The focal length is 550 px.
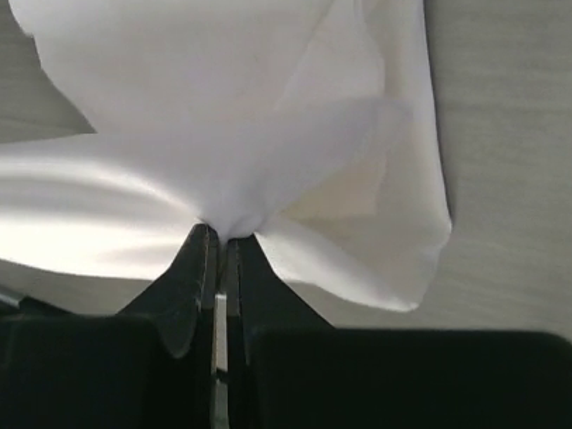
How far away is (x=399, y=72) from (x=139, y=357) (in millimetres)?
244

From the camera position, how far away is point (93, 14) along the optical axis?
318mm

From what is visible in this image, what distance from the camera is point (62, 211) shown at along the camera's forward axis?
0.624ft

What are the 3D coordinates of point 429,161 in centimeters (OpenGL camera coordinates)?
(7.2, 2.8, -28.5)

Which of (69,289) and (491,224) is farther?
(69,289)

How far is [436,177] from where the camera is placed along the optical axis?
0.290 meters

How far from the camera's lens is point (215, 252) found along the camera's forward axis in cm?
11.9

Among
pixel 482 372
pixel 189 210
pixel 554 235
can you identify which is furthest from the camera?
pixel 554 235

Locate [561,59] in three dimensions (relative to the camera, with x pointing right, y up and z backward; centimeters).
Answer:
(11.6, 6.6, -23.8)

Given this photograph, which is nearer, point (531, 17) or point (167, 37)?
point (531, 17)

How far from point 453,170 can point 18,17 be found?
0.290 meters

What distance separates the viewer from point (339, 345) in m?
0.035

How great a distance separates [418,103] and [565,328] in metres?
0.156

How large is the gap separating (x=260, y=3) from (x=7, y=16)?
19.9 cm

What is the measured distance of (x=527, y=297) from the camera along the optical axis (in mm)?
320

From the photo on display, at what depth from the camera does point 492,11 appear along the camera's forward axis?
0.236m

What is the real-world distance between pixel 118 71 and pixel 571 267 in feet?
0.921

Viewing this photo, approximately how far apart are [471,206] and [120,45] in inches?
8.79

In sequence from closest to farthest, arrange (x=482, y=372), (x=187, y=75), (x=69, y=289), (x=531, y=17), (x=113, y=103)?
1. (x=482, y=372)
2. (x=531, y=17)
3. (x=187, y=75)
4. (x=113, y=103)
5. (x=69, y=289)

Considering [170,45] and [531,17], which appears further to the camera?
[170,45]

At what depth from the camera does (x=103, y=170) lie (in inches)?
7.02

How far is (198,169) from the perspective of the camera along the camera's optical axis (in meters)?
0.162

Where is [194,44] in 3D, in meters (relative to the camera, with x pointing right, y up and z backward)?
(-0.052, 0.097, -0.303)
